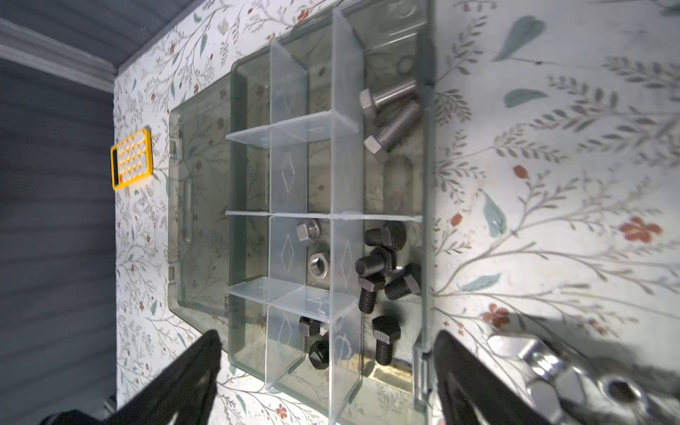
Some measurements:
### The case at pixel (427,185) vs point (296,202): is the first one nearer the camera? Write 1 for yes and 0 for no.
1

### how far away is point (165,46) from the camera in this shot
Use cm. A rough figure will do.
roughly 42 cm

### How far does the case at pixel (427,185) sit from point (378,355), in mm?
roughly 138 mm

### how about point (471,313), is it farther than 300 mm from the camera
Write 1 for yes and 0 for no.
0

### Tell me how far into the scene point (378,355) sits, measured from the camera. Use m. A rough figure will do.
roughly 0.20 m

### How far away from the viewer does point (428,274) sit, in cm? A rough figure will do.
roughly 15 cm

